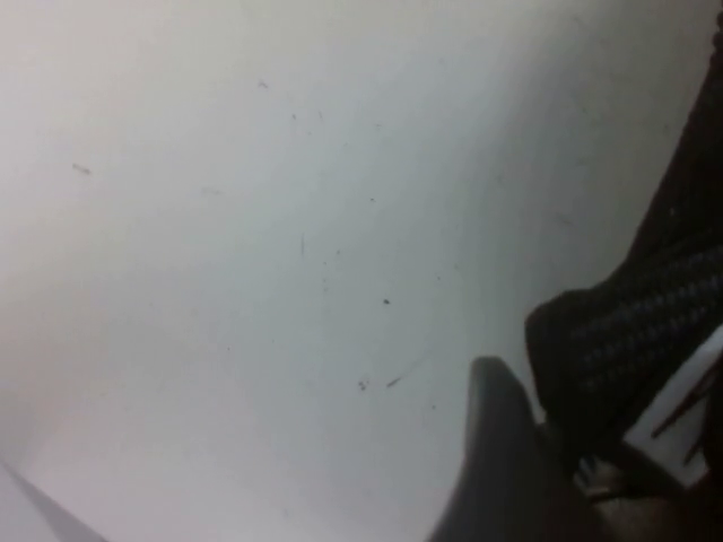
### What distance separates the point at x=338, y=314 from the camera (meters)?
Close to 0.243 m.

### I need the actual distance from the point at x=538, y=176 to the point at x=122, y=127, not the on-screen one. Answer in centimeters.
Around 16.3 cm, point to point.

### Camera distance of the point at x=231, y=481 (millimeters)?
I'd say 272 mm.

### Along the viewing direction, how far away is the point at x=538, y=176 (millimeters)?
210 mm from the camera.

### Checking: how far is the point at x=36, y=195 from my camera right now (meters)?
Depth: 0.294 m.

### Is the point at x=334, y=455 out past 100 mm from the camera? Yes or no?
Yes.

